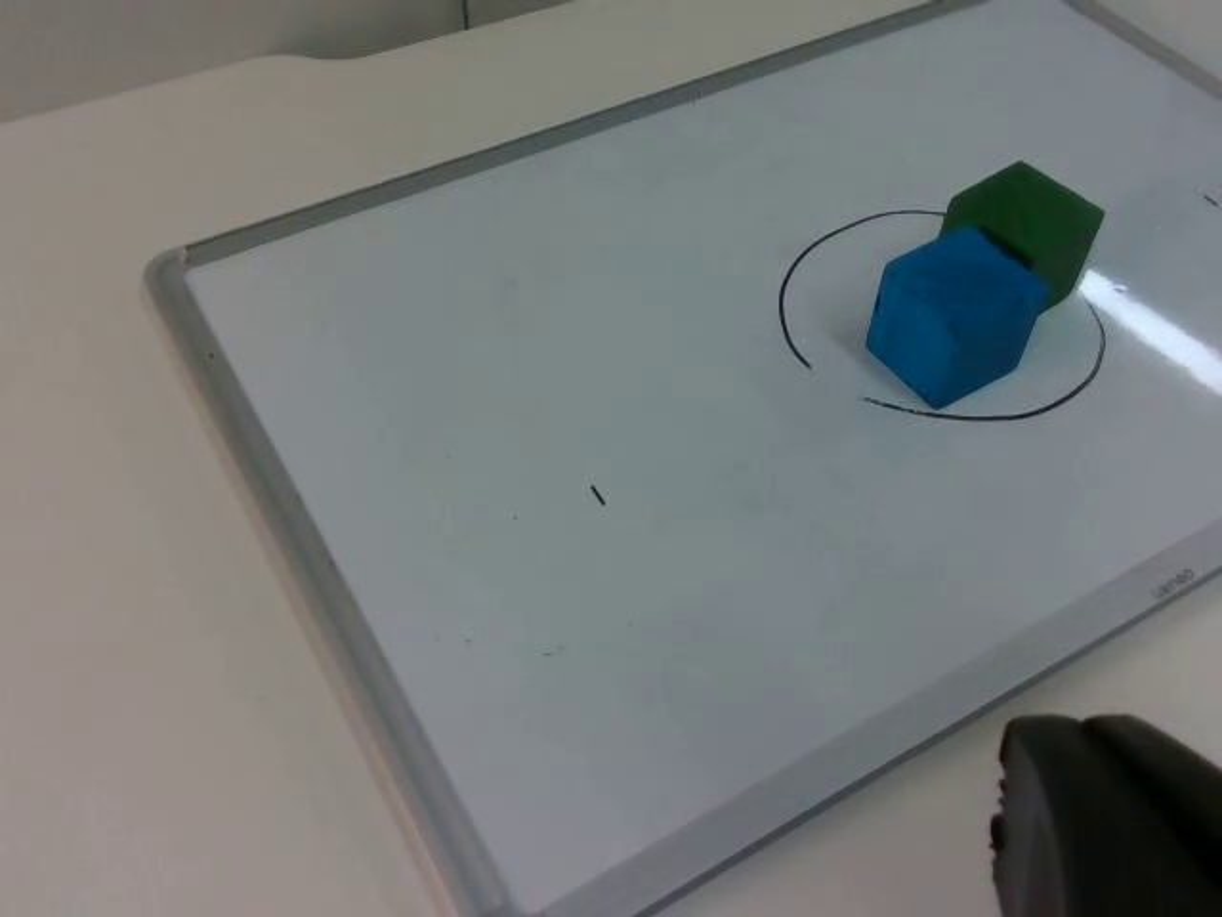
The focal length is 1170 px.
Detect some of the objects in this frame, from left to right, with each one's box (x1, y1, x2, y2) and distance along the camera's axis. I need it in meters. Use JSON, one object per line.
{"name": "whiteboard", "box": [151, 0, 1222, 915], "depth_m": 0.451}
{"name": "blue cube", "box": [867, 227, 1050, 409], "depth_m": 0.478}
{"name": "green cube", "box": [941, 162, 1104, 308], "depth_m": 0.512}

